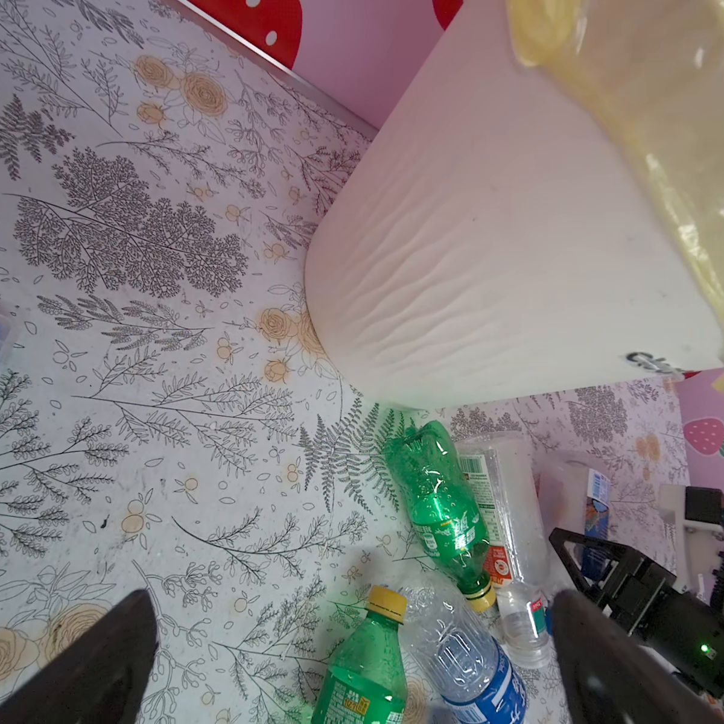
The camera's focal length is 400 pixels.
The real-world length of the green bottle @ x=424, y=469 comes to approximately 168 millimeters.
The green bottle @ x=424, y=469 measures 56 millimeters across.
The green bottle @ x=424, y=469 is at a depth of 346 millimeters.
